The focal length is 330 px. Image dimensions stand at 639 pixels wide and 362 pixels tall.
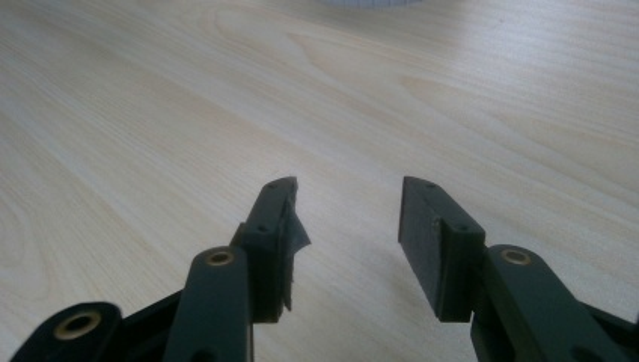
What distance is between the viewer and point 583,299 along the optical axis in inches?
4.51

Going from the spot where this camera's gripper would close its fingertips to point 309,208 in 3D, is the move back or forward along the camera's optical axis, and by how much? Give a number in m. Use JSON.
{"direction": "forward", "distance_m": 0.038}

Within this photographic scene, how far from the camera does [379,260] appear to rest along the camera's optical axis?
13.4 cm

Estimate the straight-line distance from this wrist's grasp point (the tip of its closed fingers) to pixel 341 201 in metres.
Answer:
0.037

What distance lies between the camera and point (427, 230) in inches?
3.28

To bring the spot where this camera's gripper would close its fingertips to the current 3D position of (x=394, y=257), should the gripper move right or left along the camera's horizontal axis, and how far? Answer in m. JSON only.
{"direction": "right", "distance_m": 0.022}

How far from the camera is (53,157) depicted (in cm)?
19.7

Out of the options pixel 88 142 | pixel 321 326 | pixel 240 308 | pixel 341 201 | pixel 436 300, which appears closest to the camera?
pixel 240 308

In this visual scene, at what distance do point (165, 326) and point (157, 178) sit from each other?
0.420 feet

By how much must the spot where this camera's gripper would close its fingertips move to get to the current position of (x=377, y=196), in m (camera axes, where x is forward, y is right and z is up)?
(0.034, 0.017, -0.001)

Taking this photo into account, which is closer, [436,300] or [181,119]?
[436,300]

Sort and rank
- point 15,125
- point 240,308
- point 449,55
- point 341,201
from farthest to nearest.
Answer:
point 15,125
point 449,55
point 341,201
point 240,308

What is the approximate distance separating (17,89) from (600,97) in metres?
0.361

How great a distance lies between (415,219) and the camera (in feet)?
0.303

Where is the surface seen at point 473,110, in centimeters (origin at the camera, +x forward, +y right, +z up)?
(15.8, 7.5, 3.4)

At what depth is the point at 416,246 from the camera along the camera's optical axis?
0.090m

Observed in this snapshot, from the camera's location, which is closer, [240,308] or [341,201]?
[240,308]

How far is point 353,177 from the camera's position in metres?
0.154

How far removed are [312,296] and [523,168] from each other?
0.105m

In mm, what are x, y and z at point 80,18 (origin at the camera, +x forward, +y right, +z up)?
(270, -198, 134)

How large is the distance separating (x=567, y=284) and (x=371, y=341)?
74 millimetres

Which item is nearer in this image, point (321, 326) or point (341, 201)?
point (321, 326)

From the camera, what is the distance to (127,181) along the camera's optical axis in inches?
7.00

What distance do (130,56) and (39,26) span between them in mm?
119

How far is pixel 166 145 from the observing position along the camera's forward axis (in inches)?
7.28

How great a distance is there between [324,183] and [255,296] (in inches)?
3.42

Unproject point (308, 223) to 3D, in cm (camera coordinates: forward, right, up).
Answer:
(14.7, -0.5, -1.9)
